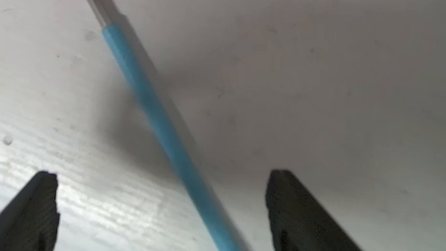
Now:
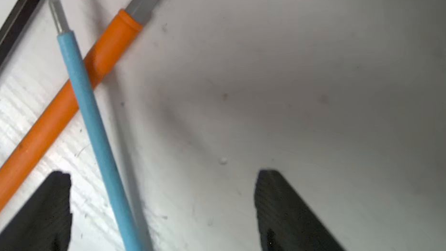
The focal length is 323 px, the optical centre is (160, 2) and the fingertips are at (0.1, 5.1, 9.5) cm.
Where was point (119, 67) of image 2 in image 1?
out of view
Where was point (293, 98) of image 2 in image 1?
[57, 47]
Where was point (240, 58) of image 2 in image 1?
out of view
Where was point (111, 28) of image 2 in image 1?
out of view
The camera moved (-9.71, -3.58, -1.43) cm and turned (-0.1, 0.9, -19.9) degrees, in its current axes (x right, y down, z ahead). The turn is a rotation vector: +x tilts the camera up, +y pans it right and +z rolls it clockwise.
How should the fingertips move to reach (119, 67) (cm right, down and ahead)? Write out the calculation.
Same point in image 1: out of view, so can't triangulate
Estimated depth: about 13.5 cm
Right of the camera = (x - centre x) * depth / focal length = (119 - 160) * 13.5 / 323 = -1.7 cm
Down from the camera = (y - centre y) * depth / focal length = (67 - 2) * 13.5 / 323 = 2.7 cm
Offset = (right, down, depth) - fingertips = (-1.7, 2.7, 13.5) - (0.1, 5.1, 9.5) = (-1.8, -2.4, 4.0) cm
Between the fingers? no
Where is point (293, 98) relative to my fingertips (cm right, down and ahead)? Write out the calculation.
Same point in image 1: (57, 47)
Lens distortion: small
Without the rotation = (57, 47) rotated by (0.1, -0.9, 19.9) degrees = (42, 8)
Parallax in x = 42 - 293 = -251 px
Pixels from centre = 42 - 160 = -118 px
Depth = (focal length * move right - pixels from centre * move ahead) / parallax = (323 * (-9.71) - (-118) * (-1.43)) / (-251) = (-3136.33 - 168.74) / (-251) = -3305.07 / (-251) = 13.2 cm
Right of the camera: about 5.5 cm
Down from the camera: about 3.7 cm
Offset = (right, down, depth) - fingertips = (5.5, 3.7, 13.2) - (0.1, 5.1, 9.5) = (5.4, -1.4, 3.7) cm
Between the fingers? no
